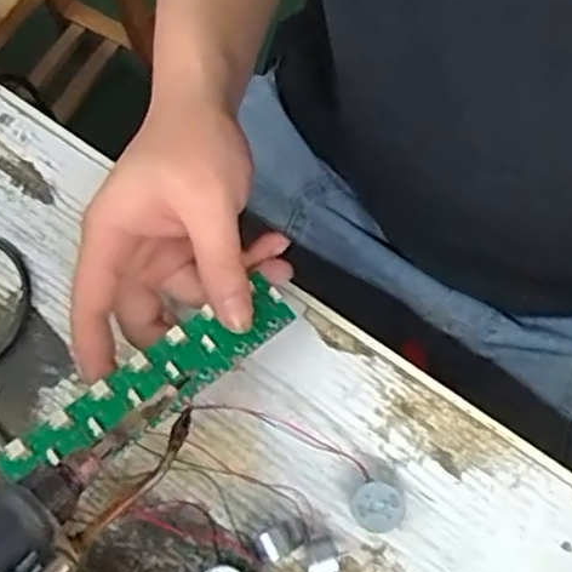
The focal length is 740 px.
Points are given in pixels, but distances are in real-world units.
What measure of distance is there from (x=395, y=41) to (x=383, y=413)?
201 millimetres

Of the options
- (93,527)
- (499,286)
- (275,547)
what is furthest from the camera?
(499,286)

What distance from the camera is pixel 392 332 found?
571 millimetres

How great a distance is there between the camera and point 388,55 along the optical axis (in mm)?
422

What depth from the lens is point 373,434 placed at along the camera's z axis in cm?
36.4

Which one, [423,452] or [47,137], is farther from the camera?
[47,137]

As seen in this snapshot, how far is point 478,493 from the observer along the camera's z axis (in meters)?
0.350

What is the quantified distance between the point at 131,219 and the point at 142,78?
0.932 metres

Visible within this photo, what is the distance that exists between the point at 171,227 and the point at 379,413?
13.6cm

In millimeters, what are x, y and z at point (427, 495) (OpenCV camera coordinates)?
(67, 98, 352)

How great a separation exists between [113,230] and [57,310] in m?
0.083

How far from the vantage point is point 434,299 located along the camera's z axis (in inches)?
19.45

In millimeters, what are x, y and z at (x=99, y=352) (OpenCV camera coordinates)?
(-82, 29, 338)

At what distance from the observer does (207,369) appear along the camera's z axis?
1.114 feet

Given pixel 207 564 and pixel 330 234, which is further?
pixel 330 234

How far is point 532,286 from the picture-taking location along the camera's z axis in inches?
18.69

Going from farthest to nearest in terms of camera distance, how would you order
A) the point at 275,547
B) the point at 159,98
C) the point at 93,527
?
the point at 159,98 > the point at 275,547 > the point at 93,527

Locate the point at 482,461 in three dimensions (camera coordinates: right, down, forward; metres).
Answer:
(0.095, 0.083, 0.355)

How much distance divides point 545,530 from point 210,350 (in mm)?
175

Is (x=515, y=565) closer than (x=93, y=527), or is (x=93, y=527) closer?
(x=93, y=527)

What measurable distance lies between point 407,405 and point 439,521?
0.180 ft

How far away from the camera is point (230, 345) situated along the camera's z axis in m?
0.343

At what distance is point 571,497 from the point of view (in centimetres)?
34.6
